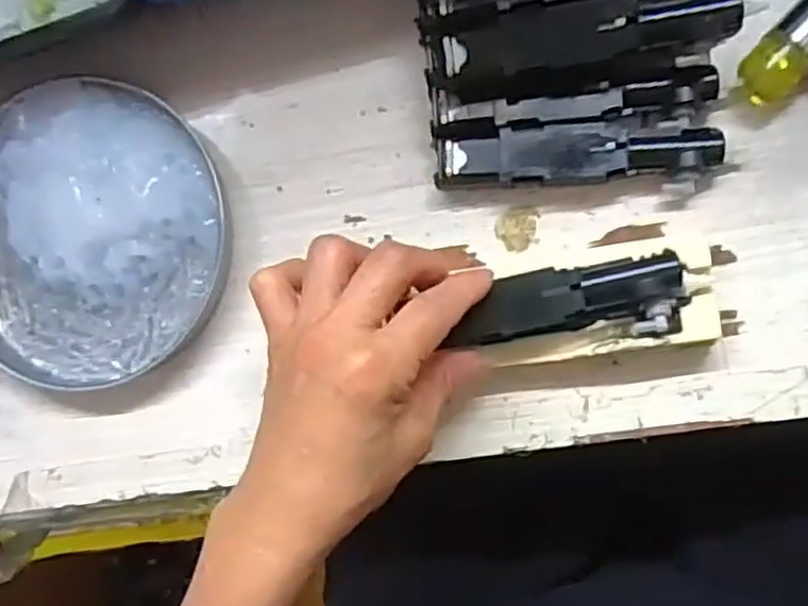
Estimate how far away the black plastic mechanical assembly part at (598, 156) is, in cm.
33.3
